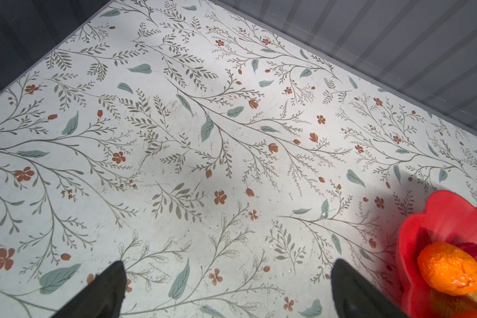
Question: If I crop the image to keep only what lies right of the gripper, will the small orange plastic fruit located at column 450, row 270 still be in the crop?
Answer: yes

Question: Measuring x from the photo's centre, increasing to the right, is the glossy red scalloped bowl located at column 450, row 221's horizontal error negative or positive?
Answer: positive

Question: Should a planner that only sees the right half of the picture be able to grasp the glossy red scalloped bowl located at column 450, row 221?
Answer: yes

